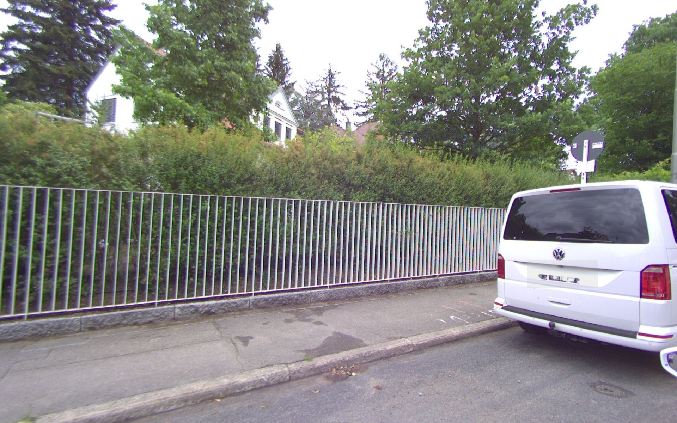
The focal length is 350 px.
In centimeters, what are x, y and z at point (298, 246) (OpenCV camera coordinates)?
(-74, 54, 601)

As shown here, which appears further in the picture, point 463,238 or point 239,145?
point 463,238

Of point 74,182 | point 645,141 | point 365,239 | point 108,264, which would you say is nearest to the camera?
point 74,182

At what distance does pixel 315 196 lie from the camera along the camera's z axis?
5982 millimetres

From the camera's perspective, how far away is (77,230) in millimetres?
4301

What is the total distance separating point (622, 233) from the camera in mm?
3453

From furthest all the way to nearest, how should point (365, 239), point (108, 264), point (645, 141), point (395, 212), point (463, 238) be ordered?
1. point (645, 141)
2. point (463, 238)
3. point (395, 212)
4. point (365, 239)
5. point (108, 264)

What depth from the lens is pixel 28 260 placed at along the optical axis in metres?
4.08

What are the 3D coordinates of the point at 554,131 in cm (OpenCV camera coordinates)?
(794, -295, 1294)

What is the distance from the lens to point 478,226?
8.09m

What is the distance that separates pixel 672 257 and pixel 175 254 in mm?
5783

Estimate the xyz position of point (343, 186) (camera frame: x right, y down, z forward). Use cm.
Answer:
(5, -49, 643)

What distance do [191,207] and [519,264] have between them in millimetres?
4523

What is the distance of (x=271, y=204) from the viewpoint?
18.9 ft

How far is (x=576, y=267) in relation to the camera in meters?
3.79

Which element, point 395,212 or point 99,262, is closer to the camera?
point 99,262

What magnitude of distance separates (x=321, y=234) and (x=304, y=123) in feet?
6.48

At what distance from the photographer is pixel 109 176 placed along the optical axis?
444 cm

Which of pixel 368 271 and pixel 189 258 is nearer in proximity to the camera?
pixel 189 258

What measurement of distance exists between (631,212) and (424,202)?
3973 millimetres

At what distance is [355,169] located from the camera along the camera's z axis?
21.7 ft

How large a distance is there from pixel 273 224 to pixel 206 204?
3.61ft

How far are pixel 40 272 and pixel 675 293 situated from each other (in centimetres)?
699
